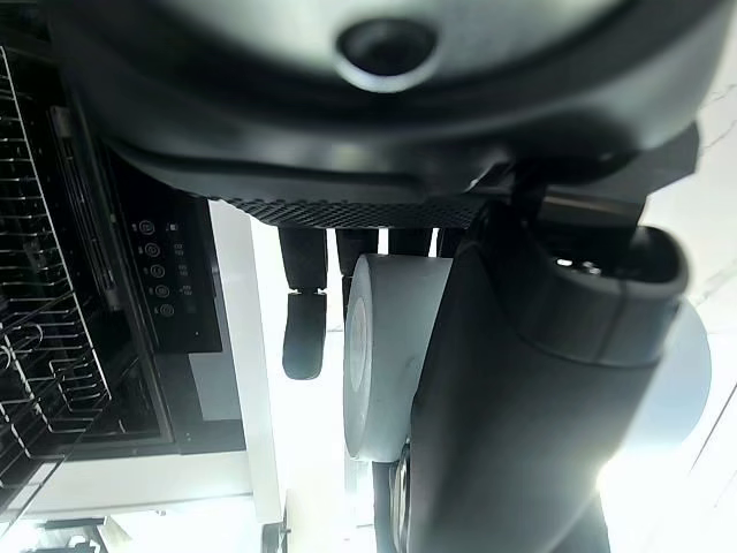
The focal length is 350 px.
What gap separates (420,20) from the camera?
42mm

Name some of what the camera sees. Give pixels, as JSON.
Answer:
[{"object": "mug", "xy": [385, 347]}]

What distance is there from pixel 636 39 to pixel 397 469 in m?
0.106

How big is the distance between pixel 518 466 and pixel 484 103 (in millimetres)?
61

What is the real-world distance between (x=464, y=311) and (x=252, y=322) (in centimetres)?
42.8

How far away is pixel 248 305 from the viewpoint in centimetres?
44.0

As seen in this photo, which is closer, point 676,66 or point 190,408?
point 676,66

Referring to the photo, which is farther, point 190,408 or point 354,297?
point 190,408

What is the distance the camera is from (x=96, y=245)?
1.334 feet

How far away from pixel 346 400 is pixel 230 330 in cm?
36.6

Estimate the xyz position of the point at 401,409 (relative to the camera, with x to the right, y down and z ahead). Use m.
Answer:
(0.005, 0.033, 0.098)

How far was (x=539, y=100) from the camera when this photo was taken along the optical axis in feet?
0.156

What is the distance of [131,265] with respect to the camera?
1.369 feet

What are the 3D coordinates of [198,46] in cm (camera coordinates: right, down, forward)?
(-2.3, -3.0, 4.3)

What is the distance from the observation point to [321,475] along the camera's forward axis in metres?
0.791

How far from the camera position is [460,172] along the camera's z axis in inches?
2.37

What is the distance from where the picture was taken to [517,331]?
5.5 cm

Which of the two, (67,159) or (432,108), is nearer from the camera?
(432,108)
